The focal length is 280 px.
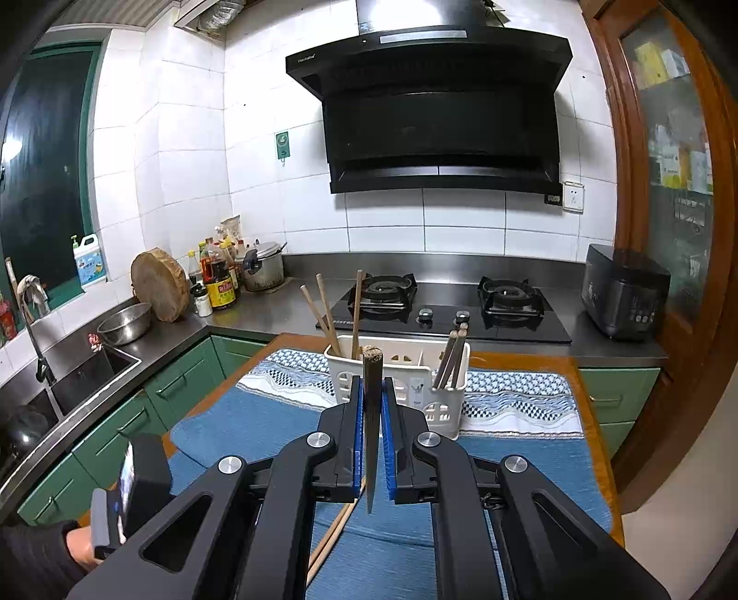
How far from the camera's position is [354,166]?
3.326ft

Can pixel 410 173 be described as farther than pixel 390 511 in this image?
Yes

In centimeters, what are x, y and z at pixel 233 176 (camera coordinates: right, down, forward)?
(-69.5, -71.6, 122.8)

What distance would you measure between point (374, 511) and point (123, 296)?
1.370m

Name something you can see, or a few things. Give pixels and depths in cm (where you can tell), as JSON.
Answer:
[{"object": "black appliance", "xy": [622, 290]}, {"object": "gas stove", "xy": [442, 309], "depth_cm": 89.0}, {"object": "pot", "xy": [265, 270], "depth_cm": 115.7}, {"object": "sink", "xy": [69, 383]}, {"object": "wooden table", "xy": [595, 415], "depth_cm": 37.0}, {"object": "holder", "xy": [401, 383]}]

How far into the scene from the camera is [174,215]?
970 millimetres

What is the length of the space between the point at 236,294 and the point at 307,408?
2.789 feet

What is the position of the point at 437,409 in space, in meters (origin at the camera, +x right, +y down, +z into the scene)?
(0.096, 0.130, 0.366)

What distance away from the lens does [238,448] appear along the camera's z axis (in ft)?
1.288

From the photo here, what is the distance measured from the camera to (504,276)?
40.79 inches

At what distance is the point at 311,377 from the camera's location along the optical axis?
573 mm

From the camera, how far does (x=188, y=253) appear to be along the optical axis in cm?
101.3

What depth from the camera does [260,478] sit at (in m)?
0.068

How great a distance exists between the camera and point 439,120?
0.807 m

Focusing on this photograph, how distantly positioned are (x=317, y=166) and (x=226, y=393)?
38.85 inches

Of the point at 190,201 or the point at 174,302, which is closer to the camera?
the point at 174,302

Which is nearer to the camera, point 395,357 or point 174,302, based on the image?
point 395,357

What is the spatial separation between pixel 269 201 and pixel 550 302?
1.283 meters
